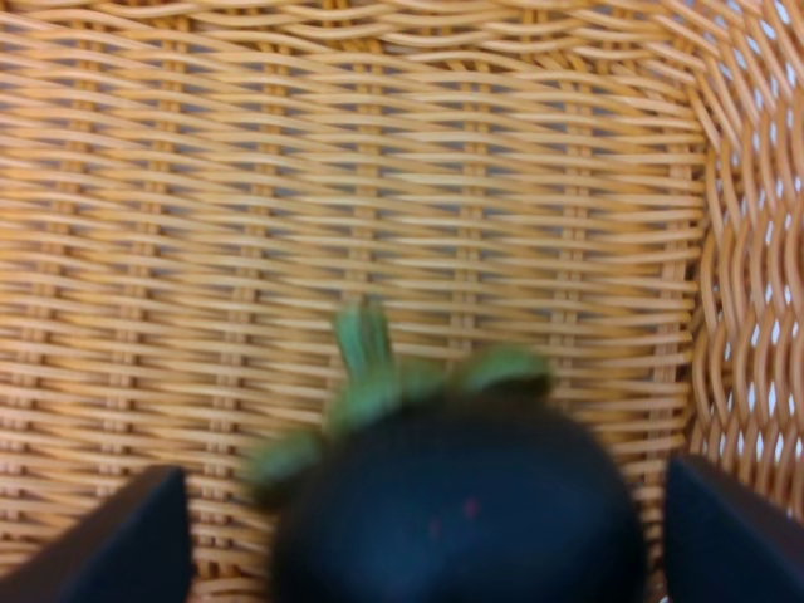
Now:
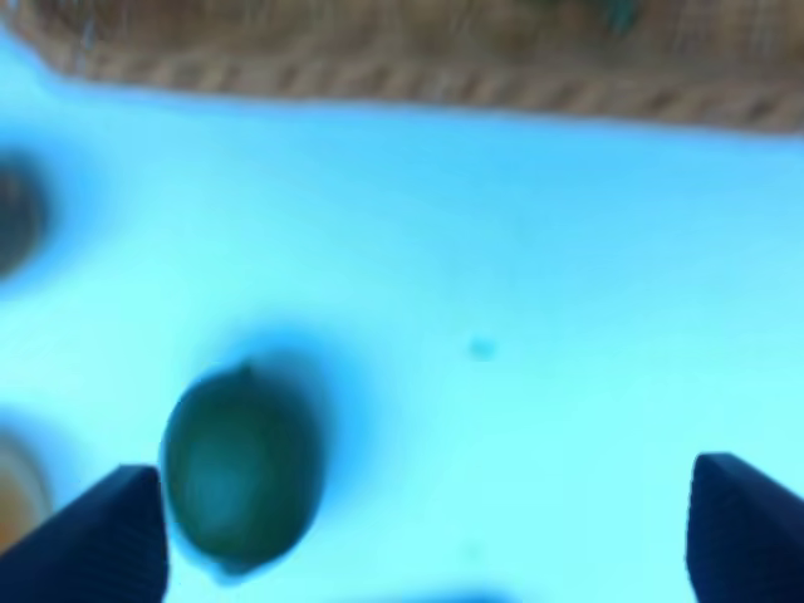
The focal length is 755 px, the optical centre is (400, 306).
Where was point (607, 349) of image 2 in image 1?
out of view
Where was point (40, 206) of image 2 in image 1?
out of view
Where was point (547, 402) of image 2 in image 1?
out of view
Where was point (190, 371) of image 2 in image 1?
out of view
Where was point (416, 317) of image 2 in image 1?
out of view
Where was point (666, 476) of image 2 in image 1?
out of view
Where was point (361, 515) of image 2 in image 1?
out of view
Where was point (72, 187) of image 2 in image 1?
out of view
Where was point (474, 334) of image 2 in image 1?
out of view
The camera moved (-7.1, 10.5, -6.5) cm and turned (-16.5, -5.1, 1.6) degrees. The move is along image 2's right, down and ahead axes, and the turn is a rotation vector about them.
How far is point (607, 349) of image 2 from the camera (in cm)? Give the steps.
Match in image 1: out of view, so can't triangulate
Depth by eye ≈ 28.6 cm
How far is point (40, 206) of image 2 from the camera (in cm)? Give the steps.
Match in image 1: out of view, so can't triangulate
Depth by eye ≈ 29.1 cm
